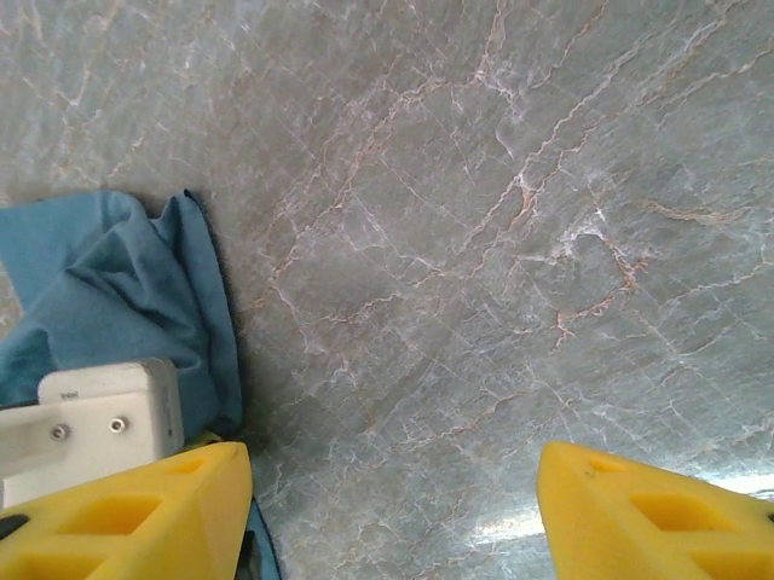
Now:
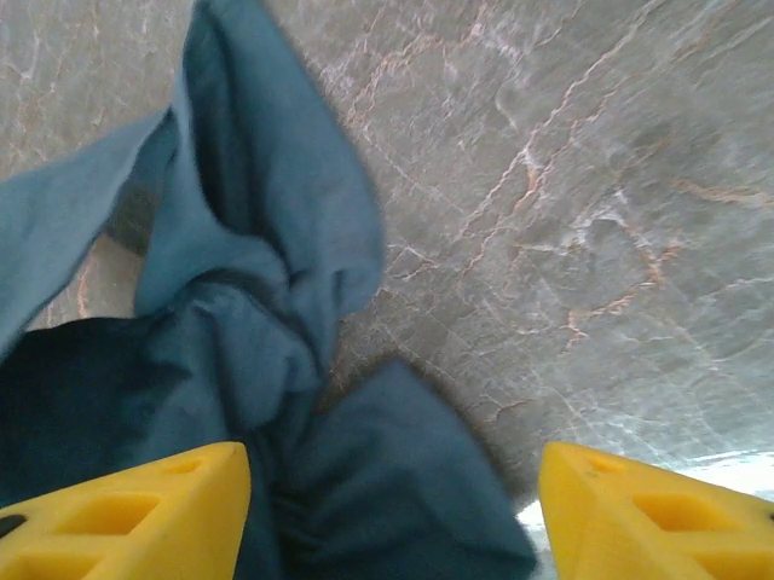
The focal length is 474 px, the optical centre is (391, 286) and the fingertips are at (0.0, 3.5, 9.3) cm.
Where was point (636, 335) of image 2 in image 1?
[615, 333]
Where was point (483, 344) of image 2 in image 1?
[483, 344]
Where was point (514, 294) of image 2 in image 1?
[511, 298]
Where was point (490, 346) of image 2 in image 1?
[489, 345]
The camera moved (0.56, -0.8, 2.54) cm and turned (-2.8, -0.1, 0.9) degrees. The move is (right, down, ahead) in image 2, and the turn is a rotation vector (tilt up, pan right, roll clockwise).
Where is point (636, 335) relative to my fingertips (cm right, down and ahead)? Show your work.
Match in image 1: (615, 333)
Lens distortion: small
Corrected for the turn = (615, 333) rotated by (2.8, 0.1, -0.9) degrees = (616, 306)
Disparity in y = 306 - 335 = -29 px
Pixels from centre = 306 - 286 = 20 px
Depth = (focal length * move down - pixels from centre * move ahead) / disparity = (474 * (-0.8) - 20 * 2.54) / (-29) = (-379.2 - 50.8) / (-29) = -430 / (-29) = 14.8 cm
Right of the camera = (x - centre x) * depth / focal length = (636 - 391) * 14.8 / 474 = 7.6 cm
Down from the camera = (y - centre y) * depth / focal length = (335 - 286) * 14.8 / 474 = 1.5 cm
From the fingertips = (right, down, depth) - fingertips = (7.6, 1.5, 14.8) - (0.0, 3.5, 9.3) = (7.6, -2.0, 5.5) cm
Between the fingers? no
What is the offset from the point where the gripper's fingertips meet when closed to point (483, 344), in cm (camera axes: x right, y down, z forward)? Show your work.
Match in image 1: (483, 344)
Lens distortion: small
Corrected for the turn = (483, 344) rotated by (2.8, 0.1, -0.9) degrees = (484, 319)
Disparity in y = 319 - 344 = -25 px
Pixels from centre = 319 - 286 = 33 px
Depth = (focal length * move down - pixels from centre * move ahead) / disparity = (474 * (-0.8) - 33 * 2.54) / (-25) = (-379.2 - 83.82) / (-25) = -463.02 / (-25) = 18.5 cm
Right of the camera = (x - centre x) * depth / focal length = (483 - 391) * 18.5 / 474 = 3.6 cm
Down from the camera = (y - centre y) * depth / focal length = (344 - 286) * 18.5 / 474 = 2.3 cm
From the fingertips = (right, down, depth) - fingertips = (3.6, 2.3, 18.5) - (0.0, 3.5, 9.3) = (3.6, -1.2, 9.2) cm
Between the fingers? no
